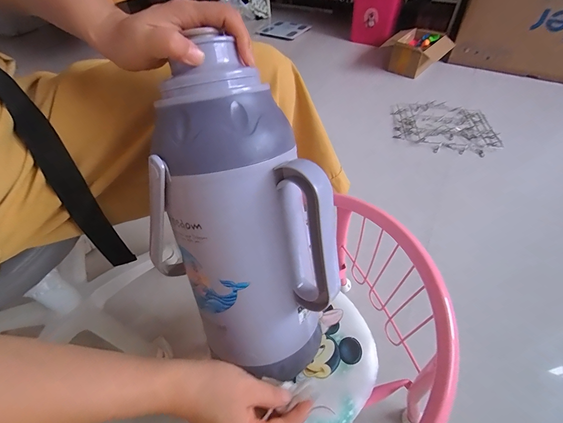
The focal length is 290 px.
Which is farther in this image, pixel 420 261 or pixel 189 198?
pixel 420 261

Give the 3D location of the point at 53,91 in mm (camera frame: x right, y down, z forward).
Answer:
(-256, -134, 321)

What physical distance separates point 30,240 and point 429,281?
1.437 ft

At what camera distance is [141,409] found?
0.235 metres

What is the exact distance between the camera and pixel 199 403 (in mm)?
243

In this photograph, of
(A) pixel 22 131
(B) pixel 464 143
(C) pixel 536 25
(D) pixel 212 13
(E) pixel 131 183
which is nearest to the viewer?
(D) pixel 212 13

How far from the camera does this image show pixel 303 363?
0.379 m

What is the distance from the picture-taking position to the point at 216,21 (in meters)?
0.252

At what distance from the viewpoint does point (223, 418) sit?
241mm

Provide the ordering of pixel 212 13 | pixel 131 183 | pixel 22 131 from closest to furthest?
1. pixel 212 13
2. pixel 22 131
3. pixel 131 183

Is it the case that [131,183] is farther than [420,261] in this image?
Yes

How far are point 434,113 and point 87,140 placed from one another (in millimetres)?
1215

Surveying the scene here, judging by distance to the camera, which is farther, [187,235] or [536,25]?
[536,25]

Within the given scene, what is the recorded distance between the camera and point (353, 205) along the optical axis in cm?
40.1

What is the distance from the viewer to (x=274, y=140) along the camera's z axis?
270 millimetres

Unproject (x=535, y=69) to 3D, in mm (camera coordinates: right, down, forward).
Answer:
(1188, -663, 1345)

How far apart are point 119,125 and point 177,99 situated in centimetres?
12.6

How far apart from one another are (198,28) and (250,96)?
75 millimetres

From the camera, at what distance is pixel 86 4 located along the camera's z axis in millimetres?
258

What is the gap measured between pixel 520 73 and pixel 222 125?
1783 millimetres

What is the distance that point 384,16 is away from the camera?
152.0cm

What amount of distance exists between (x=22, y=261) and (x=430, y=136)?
113.7cm

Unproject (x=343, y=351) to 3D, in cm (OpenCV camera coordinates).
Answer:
(9.0, 20.3, 42.1)
